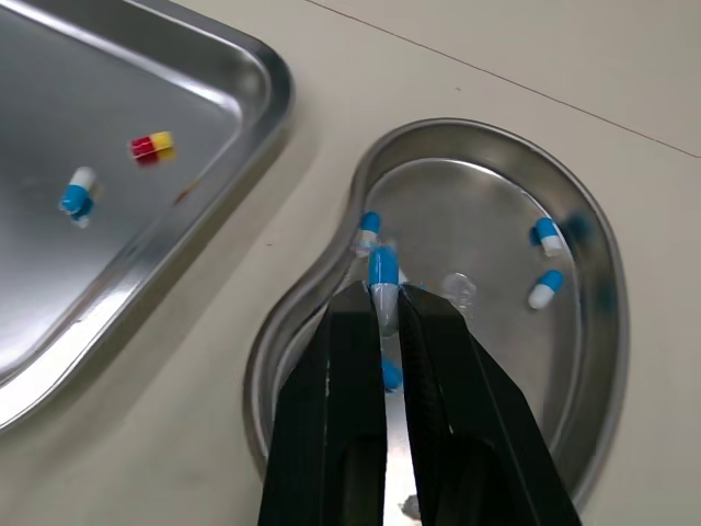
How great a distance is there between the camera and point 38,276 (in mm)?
163

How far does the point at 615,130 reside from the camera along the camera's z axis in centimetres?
24.5

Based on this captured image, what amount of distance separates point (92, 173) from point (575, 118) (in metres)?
0.26

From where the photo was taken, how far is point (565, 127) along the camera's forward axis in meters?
0.24

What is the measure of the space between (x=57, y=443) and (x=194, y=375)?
0.04 m

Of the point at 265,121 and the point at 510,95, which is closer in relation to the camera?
the point at 265,121

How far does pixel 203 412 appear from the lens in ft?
0.47

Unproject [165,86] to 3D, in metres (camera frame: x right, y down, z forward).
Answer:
(-0.097, -0.095, 0.222)

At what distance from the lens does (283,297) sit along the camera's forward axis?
14.3 cm

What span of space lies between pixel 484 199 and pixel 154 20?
0.637ft

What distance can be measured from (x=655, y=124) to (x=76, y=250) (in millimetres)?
316

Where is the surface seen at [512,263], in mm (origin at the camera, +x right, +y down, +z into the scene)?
(73, -1, 192)

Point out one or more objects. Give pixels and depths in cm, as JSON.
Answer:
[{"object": "blue-white capsule", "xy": [382, 271], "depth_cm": 11.0}]

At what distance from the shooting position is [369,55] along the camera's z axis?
0.25 meters

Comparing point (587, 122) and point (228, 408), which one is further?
point (587, 122)

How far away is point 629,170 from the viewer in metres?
0.23

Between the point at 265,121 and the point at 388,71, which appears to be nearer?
the point at 265,121

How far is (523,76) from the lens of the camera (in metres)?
0.26
